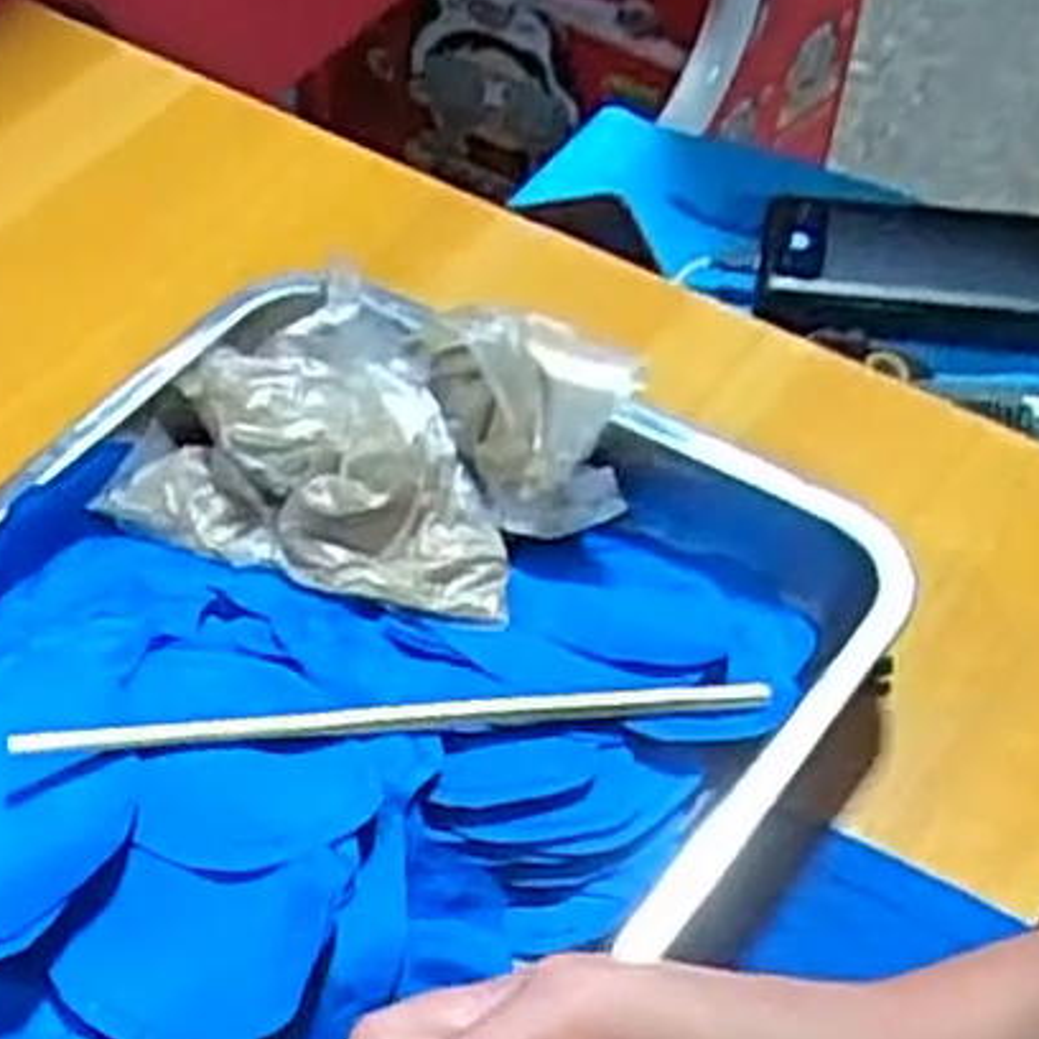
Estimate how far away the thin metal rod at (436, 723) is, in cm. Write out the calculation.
Edges: (9, 747), (772, 694)
Real span ~ 22.0 cm
Span in the image = sqrt((772 - 9)**2 + (747 - 694)**2) = 765 px
Focal length ~ 1600 px
Distance = focal length * real span / span in the image = 1600 * 22.0 / 765 = 46.0 cm
